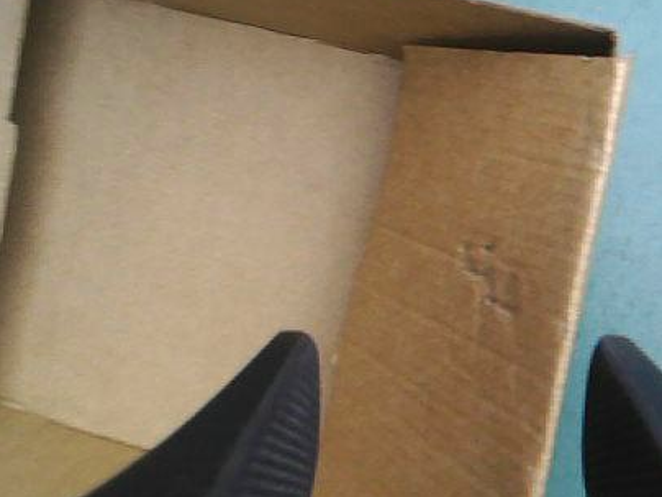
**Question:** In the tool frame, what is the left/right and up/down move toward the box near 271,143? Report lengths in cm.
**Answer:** Left by 6.8 centimetres, down by 2.4 centimetres.

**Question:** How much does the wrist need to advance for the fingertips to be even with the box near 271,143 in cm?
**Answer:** 19.3 centimetres.

